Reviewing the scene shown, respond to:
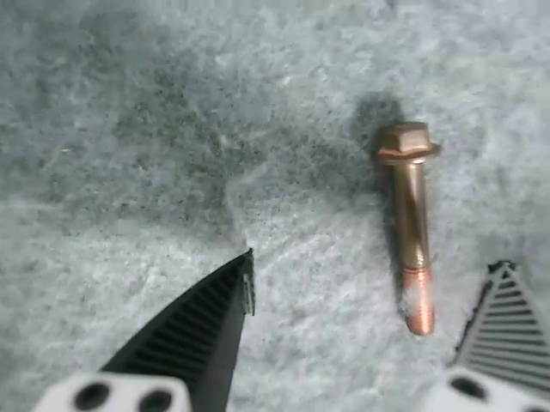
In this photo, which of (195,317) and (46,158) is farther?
(46,158)

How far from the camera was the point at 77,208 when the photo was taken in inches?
5.06

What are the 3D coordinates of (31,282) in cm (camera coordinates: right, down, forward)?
(-8.3, 2.7, 13.3)

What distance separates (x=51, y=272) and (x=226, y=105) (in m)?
0.082

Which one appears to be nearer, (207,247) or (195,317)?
(195,317)

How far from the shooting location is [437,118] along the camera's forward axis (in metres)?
0.130

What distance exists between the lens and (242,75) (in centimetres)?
12.4

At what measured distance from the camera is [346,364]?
147 mm

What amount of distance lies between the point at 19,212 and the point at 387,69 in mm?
129

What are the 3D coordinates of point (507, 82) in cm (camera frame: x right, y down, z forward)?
(7.6, -4.0, 12.8)

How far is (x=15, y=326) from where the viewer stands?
0.136 m

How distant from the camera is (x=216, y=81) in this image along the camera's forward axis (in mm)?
124

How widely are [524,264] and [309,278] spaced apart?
7.9 centimetres

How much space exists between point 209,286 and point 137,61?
0.239 feet

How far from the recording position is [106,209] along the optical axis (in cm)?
12.9

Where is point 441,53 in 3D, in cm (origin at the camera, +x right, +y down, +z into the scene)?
(5.3, -4.9, 12.6)

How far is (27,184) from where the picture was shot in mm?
126

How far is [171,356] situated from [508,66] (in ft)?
0.438

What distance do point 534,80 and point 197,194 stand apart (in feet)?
0.388

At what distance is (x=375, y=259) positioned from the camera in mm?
138
